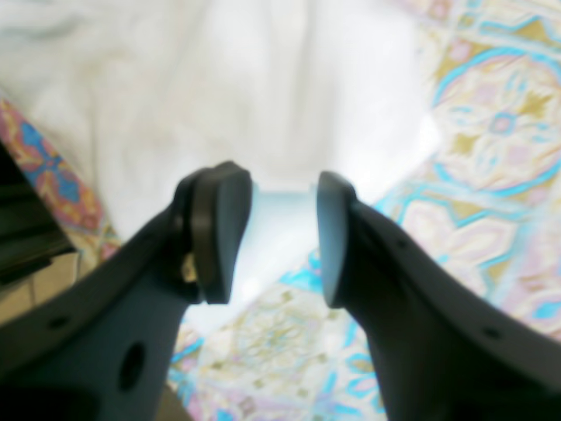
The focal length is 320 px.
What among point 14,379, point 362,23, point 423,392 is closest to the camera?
point 14,379

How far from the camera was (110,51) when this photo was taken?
0.191m

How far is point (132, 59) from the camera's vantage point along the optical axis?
19.1cm

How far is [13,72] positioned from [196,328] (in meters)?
0.206

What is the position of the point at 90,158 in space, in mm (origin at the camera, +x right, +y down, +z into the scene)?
(-124, -34, 205)

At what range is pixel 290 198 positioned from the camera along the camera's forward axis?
0.204 meters

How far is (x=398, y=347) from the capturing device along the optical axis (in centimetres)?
7.3

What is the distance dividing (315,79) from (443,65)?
0.073 meters

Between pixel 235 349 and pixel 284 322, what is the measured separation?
0.043 meters

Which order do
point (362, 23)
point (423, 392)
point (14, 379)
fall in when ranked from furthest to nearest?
point (362, 23), point (423, 392), point (14, 379)

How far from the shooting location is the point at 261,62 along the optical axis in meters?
0.189

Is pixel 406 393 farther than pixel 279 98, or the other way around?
pixel 279 98

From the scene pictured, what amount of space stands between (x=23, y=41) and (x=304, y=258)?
0.223 metres

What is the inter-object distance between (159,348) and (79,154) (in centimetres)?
17.5

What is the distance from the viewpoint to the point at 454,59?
0.606ft

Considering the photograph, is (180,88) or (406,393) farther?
(180,88)

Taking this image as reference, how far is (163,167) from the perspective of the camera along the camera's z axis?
20.4 centimetres

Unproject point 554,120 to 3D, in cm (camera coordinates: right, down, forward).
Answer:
(15.9, -5.3, 18.9)

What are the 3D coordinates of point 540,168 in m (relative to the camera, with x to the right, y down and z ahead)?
(0.156, -0.025, 0.195)

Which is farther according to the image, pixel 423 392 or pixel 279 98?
pixel 279 98

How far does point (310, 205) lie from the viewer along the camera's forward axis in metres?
0.204

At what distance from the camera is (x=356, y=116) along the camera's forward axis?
0.193 metres

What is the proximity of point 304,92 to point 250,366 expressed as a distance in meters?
0.192
